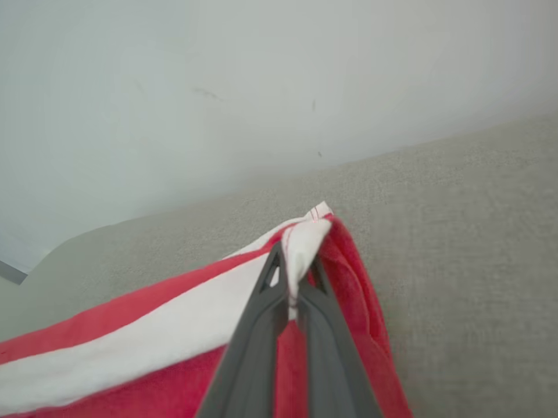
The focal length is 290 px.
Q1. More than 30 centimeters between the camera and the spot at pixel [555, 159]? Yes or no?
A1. No

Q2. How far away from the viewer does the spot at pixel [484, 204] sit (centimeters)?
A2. 20.3 centimeters

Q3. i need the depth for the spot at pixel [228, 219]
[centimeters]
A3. 32.8 centimeters

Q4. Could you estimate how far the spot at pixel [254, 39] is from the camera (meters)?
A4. 0.377 meters

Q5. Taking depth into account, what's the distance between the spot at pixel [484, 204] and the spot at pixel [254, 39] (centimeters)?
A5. 33.5 centimeters

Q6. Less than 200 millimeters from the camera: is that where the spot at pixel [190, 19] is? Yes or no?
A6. No

